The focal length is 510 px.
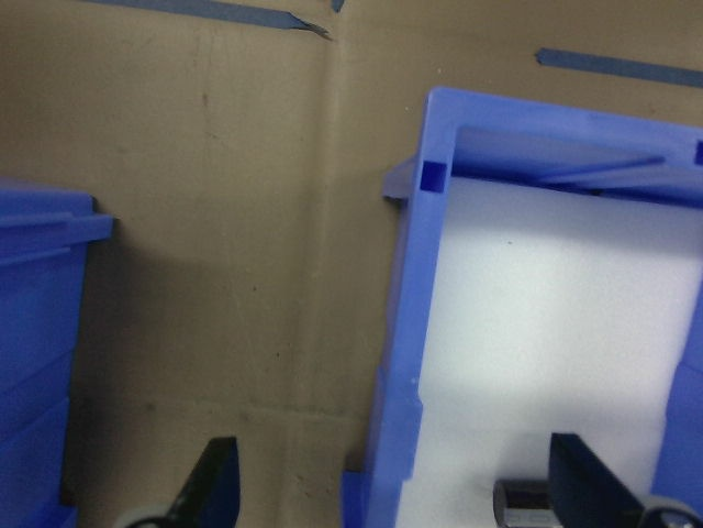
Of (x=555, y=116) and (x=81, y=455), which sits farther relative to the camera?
(x=81, y=455)

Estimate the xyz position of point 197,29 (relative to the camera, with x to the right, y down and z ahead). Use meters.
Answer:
(-0.081, -0.120, 0.260)

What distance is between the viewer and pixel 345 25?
0.260m

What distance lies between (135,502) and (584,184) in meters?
0.310

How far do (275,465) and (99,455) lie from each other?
0.338 ft

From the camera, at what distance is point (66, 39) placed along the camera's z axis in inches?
10.26

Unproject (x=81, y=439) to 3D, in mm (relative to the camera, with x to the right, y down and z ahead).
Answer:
(-160, 103, 296)

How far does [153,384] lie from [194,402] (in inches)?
1.01

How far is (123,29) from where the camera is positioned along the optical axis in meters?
0.260

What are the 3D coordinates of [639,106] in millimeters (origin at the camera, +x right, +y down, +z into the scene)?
(150, -83, 267)

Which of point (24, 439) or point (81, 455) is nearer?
point (24, 439)

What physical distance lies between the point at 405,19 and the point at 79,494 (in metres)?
0.327

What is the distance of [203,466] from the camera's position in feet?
0.411

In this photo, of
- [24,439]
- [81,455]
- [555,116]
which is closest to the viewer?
[555,116]

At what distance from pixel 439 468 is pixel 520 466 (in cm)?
4.9

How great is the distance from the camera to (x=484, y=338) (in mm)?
280

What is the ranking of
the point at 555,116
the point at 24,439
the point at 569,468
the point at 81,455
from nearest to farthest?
the point at 569,468
the point at 555,116
the point at 24,439
the point at 81,455

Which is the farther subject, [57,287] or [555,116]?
[57,287]

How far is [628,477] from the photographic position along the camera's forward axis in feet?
0.978

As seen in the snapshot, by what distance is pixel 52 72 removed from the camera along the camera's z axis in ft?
0.864

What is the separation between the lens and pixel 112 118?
267mm

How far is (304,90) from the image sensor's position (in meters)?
0.265

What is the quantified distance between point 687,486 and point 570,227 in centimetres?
15.6
